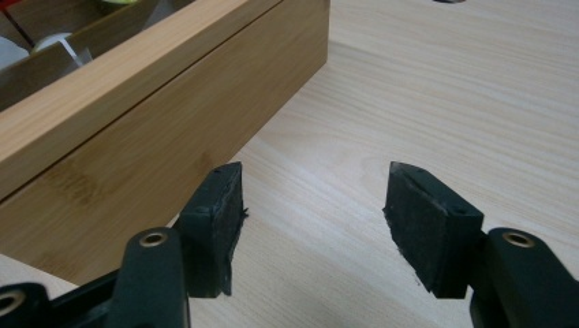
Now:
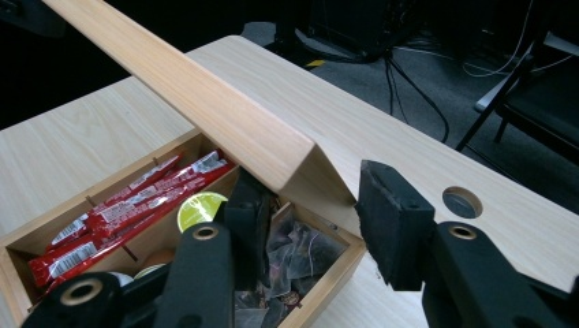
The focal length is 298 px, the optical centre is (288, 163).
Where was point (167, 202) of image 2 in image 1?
out of view
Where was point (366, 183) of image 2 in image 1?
on the gripper
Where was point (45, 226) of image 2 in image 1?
out of view
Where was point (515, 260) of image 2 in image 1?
[517, 24]
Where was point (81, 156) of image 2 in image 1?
out of view
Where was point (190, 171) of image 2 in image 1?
out of view
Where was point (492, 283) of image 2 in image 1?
on the gripper
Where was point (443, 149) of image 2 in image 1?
out of view
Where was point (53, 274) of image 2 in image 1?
out of view
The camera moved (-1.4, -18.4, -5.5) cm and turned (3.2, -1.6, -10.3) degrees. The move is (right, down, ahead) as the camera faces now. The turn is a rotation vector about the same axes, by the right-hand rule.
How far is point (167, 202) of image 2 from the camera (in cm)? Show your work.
Match in image 1: out of view, so can't triangulate
Depth ~ 27.8 cm
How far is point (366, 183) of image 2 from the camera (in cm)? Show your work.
Match in image 1: it moves with the camera, so can't triangulate
Depth ~ 9.0 cm
